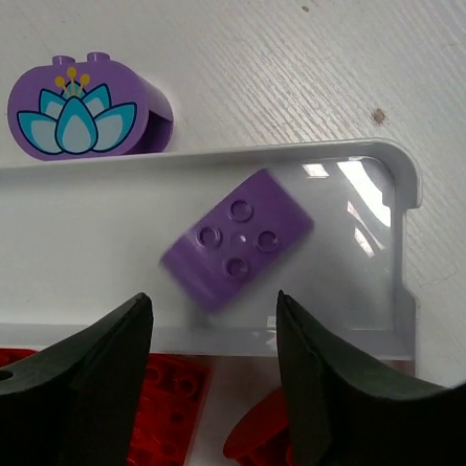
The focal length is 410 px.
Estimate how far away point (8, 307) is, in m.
0.217
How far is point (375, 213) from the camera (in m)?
0.177
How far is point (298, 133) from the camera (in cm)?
18.1
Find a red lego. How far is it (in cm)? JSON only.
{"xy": [175, 382], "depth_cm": 18.4}
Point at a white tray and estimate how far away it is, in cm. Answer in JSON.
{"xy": [15, 256], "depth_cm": 21.3}
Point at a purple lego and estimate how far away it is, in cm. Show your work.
Position in the image: (257, 222)
Edge pixels: (183, 287), (288, 196)
Apparent span = sqrt((288 - 183)**2 + (287 - 196)**2) = 139 px
Real span ~ 5.9 cm
Depth = focal length * real span / apparent span = 410 * 5.9 / 139 = 17.4 cm
